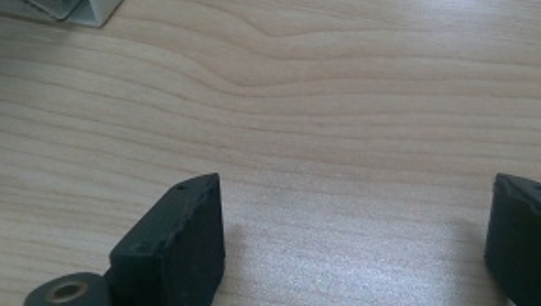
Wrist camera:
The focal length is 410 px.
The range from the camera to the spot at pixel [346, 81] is 13.7 cm.
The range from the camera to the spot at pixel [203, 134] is 13.2 cm.
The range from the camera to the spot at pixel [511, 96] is 12.7 cm.
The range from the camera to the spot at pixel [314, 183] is 11.8 cm.
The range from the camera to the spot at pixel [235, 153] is 12.7 cm.
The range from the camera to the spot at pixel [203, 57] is 15.0 cm.
